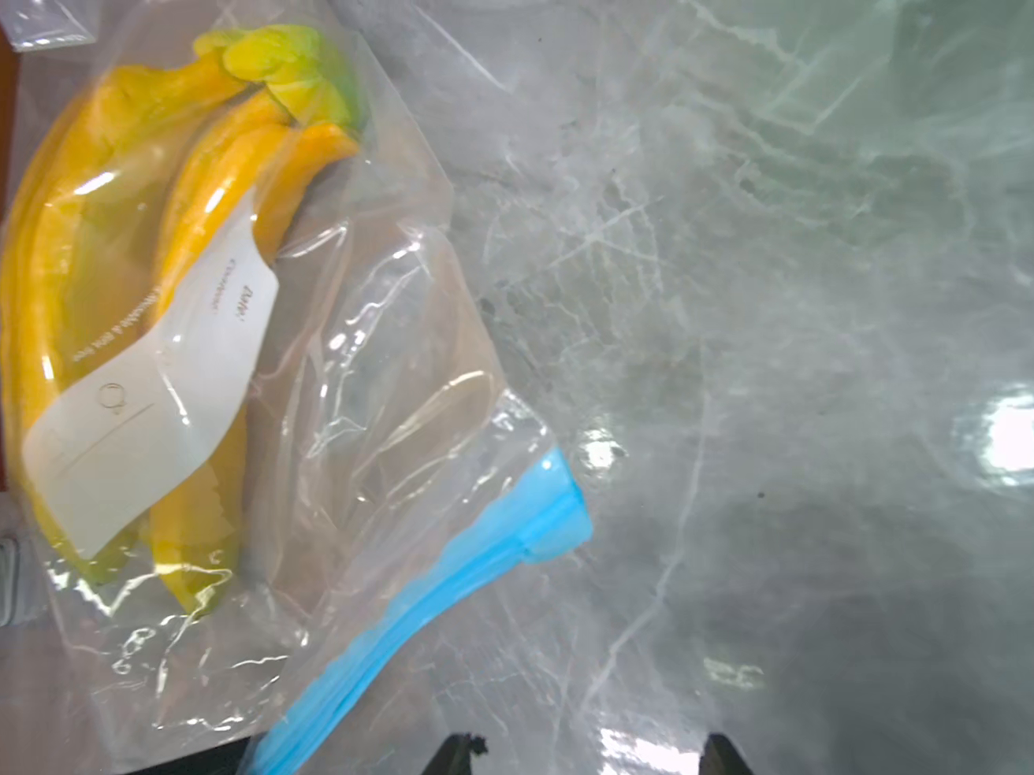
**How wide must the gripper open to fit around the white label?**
4.3 cm

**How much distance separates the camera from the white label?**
18.4 cm

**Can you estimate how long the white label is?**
11.2 cm

